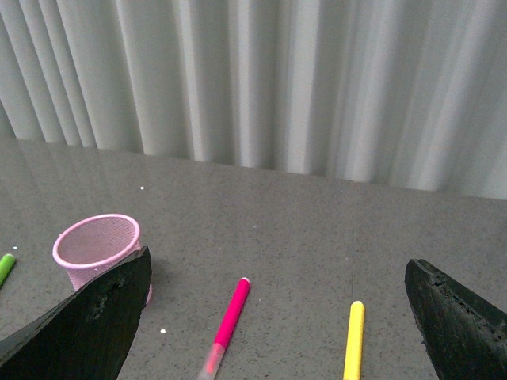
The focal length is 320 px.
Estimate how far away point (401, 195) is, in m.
0.606
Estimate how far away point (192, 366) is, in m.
0.318
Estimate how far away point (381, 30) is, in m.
0.520
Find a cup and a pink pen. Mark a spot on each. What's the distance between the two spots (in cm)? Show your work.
Cup: at (97, 246), depth ≈ 38.6 cm
Pink pen: at (230, 317), depth ≈ 35.7 cm
Gap in the image plane ≈ 18.2 cm
Depth gap = 38.6 − 35.7 = 2.9 cm
Straight-line distance = √(gap in the image plane² + depth gap²) = √(18.2² + 2.9²) = 18.4 cm
